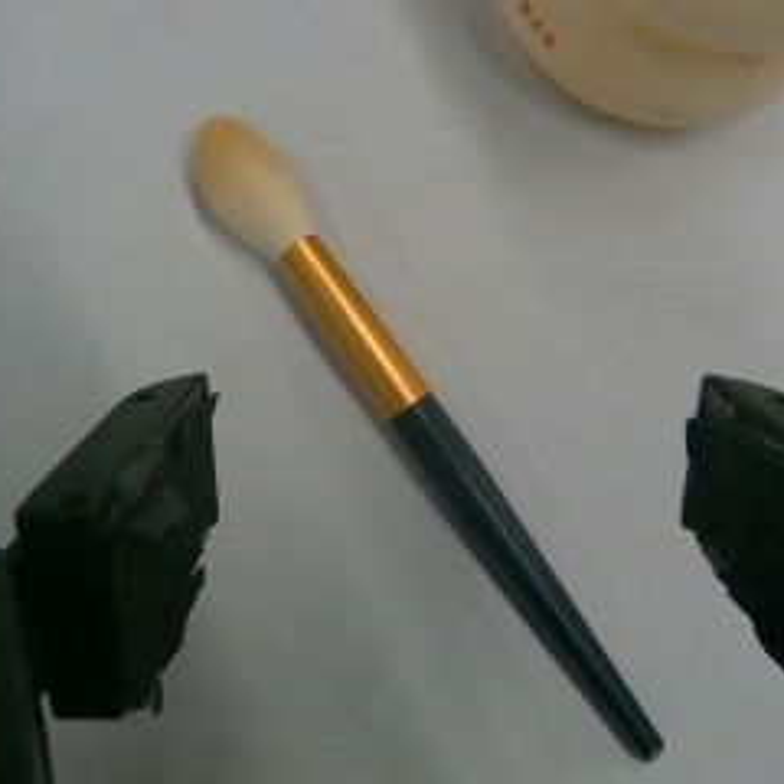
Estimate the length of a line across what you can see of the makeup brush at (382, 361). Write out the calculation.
True span ~ 15.3 cm
Endpoints: (203, 129), (600, 644)
Span in the image = sqrt((600 - 203)**2 + (644 - 129)**2) = 650 px
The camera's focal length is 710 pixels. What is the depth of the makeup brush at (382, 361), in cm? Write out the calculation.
Depth = focal length * true span / span in the image = 710 * 15.3 / 650 = 16.7 cm
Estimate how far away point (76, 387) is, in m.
0.163
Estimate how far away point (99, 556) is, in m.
0.067
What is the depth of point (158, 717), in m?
0.156
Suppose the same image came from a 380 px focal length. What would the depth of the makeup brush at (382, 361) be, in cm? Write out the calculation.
Depth = focal length * true span / span in the image = 380 * 15.3 / 650 = 8.9 cm
